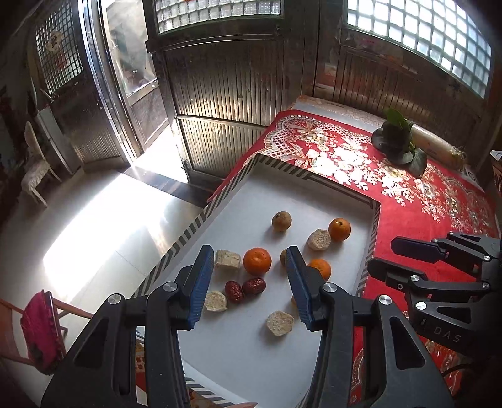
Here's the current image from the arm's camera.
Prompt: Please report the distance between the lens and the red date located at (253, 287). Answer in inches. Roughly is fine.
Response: 8

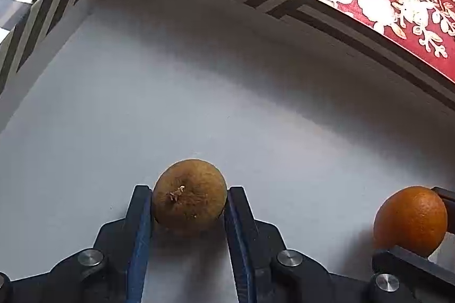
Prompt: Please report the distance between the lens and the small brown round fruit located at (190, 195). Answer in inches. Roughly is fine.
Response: 4

